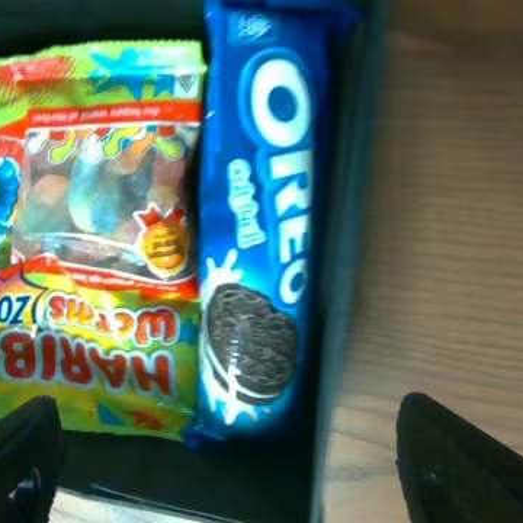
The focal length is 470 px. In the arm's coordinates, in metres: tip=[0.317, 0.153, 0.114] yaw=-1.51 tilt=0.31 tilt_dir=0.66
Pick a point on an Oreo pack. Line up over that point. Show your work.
Oreo pack: at (276, 37)
Going straight down, the gripper lands at: (263, 317)
Gap right in the image ~ 0.002 m
Gap up in the image ~ 0.099 m
Image right, in the arm's axes = (cos(yaw), sin(yaw)) = (cos(-1.51), sin(-1.51)) = (0.061, -0.998)
Image up, in the arm's axes = (-sin(yaw), cos(yaw)) = (0.998, 0.061)
Move = gap right * image right + gap up * image up = 0.002 * (0.061, -0.998) + 0.099 * (0.998, 0.061) = (0.099, 0.004) m
Target = tip + move = (0.317, 0.153) + (0.099, 0.004) = (0.416, 0.157) m
Distance to move = sqrt(0.099**2 + 0.004**2) = 0.099 m
Lined up already (within 0.02 m)? 0.099 >= 0.02, so no
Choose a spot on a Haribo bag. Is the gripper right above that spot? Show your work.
Haribo bag: at (41, 140)
Going straight down, the gripper lands at: (263, 317)
Gap right in the image ~ -0.093 m
Gap up in the image ~ 0.066 m
Image right, in the arm's axes = (cos(yaw), sin(yaw)) = (cos(-1.51), sin(-1.51)) = (0.061, -0.998)
Image up, in the arm's axes = (-sin(yaw), cos(yaw)) = (0.998, 0.061)
Move = gap right * image right + gap up * image up = -0.093 * (0.061, -0.998) + 0.066 * (0.998, 0.061) = (0.060, 0.097) m
Target = tip + move = (0.317, 0.153) + (0.060, 0.097) = (0.377, 0.250) m
Distance to move = sqrt(0.060**2 + 0.097**2) = 0.114 m
Lined up (within 0.02 m)? 0.114 >= 0.02, so no
